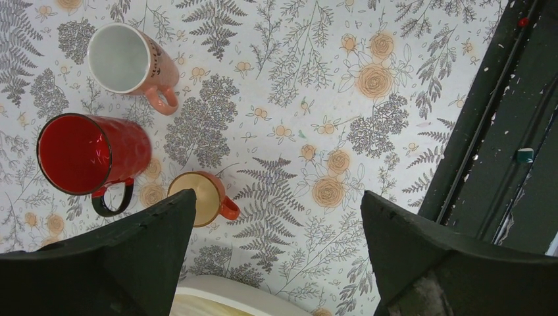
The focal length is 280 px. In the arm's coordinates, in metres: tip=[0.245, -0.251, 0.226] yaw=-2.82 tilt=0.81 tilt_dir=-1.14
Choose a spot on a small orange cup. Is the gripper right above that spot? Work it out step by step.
Small orange cup: pixel (214, 203)
Spot straight below the gripper: (297, 164)
Offset right in the picture ≈ -0.091 m
Offset up in the picture ≈ -0.042 m
Picture right, in the arm's axes = (cos(yaw), sin(yaw)) = (cos(-2.82), sin(-2.82)) = (-0.949, -0.316)
Picture up, in the arm's axes = (-sin(yaw), cos(yaw)) = (0.316, -0.949)
Move = offset right * picture right + offset up * picture up = -0.091 * (-0.949, -0.316) + (-0.042) * (0.316, -0.949) = (0.073, 0.069) m
Target = tip + move = (0.245, -0.251) + (0.073, 0.069) = (0.318, -0.182) m
Length of the move = sqrt(0.073^2 + 0.069^2) = 0.100 m
Lined up (within 0.02 m)? 0.100 >= 0.02, so no
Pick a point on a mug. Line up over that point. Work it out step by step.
Mug: pixel (132, 68)
Spot straight below the gripper: (297, 164)
Offset right in the picture ≈ -0.186 m
Offset up in the picture ≈ 0.112 m
Picture right, in the arm's axes = (cos(yaw), sin(yaw)) = (cos(-2.82), sin(-2.82)) = (-0.949, -0.316)
Picture up, in the arm's axes = (-sin(yaw), cos(yaw)) = (0.316, -0.949)
Move = offset right * picture right + offset up * picture up = -0.186 * (-0.949, -0.316) + 0.112 * (0.316, -0.949) = (0.212, -0.048) m
Target = tip + move = (0.245, -0.251) + (0.212, -0.048) = (0.457, -0.299) m
Length of the move = sqrt(0.212^2 + (-0.048)^2) = 0.217 m
Lined up to begin with (within 0.02 m)? 0.217 >= 0.02, so no
